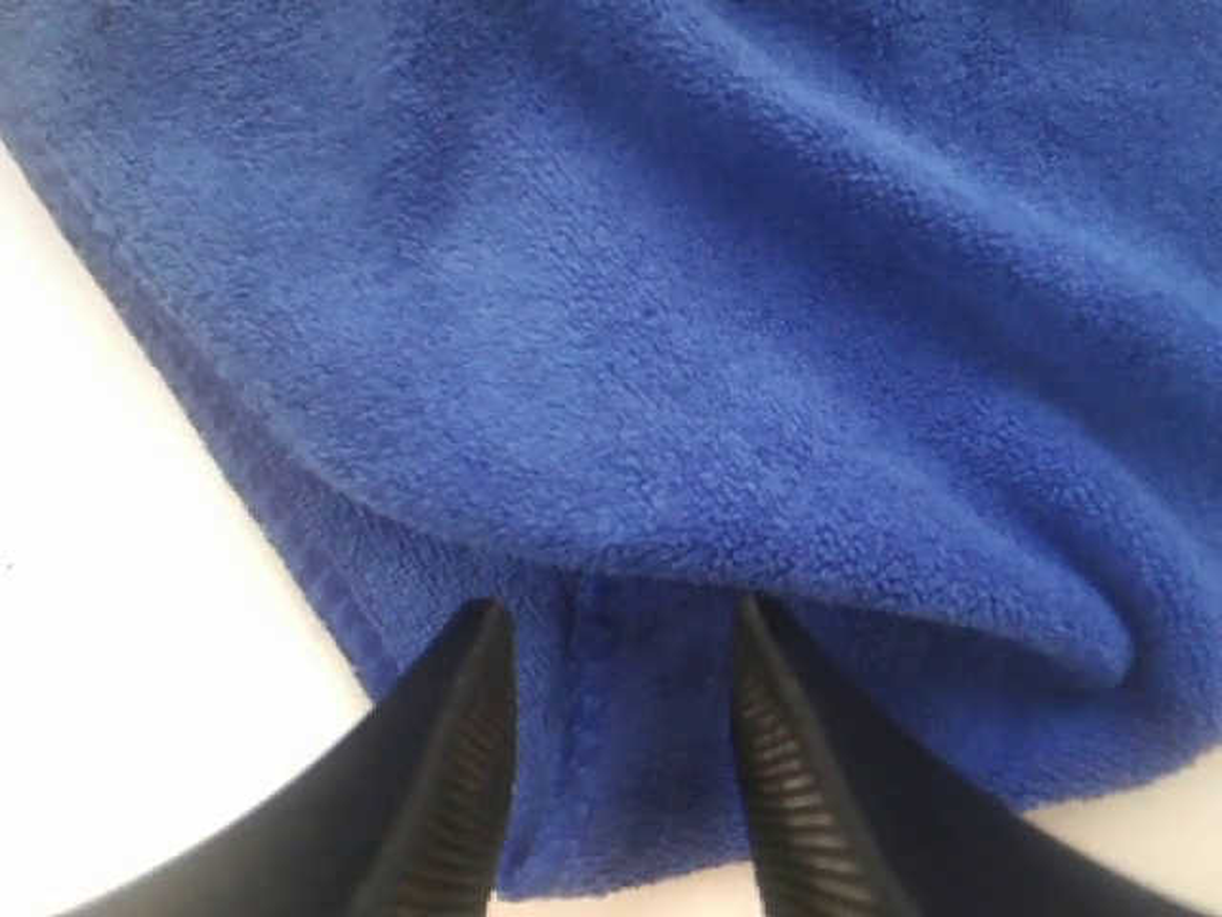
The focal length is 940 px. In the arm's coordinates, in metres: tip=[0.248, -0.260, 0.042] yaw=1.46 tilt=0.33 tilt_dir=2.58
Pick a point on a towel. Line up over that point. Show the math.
Towel: at (608, 316)
Spot straight below the gripper: (614, 656)
Gap right in the picture ≈ -0.002 m
Gap up in the picture ≈ 0.045 m
Picture right, in the arm's axes = (cos(yaw), sin(yaw)) = (cos(1.46), sin(1.46)) = (0.111, 0.994)
Picture up, in the arm's axes = (-sin(yaw), cos(yaw)) = (-0.994, 0.111)
Move = gap right · picture right + gap up · picture up = -0.002 · (0.111, 0.994) + 0.045 · (-0.994, 0.111) = (-0.045, 0.003) m
Target = tip + move = (0.248, -0.260) + (-0.045, 0.003) = (0.203, -0.257) m
Distance to move = √((-0.045)² + 0.003²) = 0.045 m
Lined up already (within 0.02 m)? 0.045 ≥ 0.02, so no
